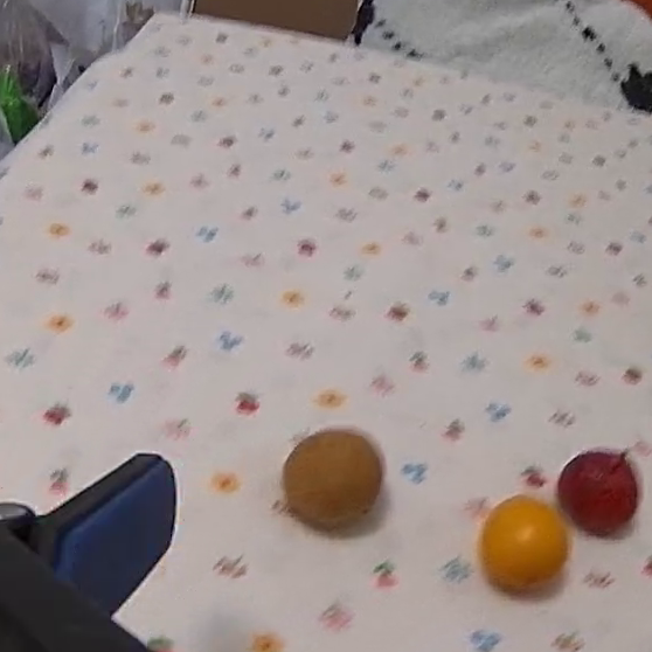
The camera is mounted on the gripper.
For my lab report, what is the width of the brown round fruit @ (332, 471)? A rough figure will do. -> 3 centimeters
Could a parallel gripper set to 4.6 centimeters close around the red fruit @ (598, 487)? Yes or no? -> Yes
Can you estimate how far the brown round fruit @ (332, 471) is from the red fruit @ (598, 487)? A rough figure will do. -> 8 centimeters
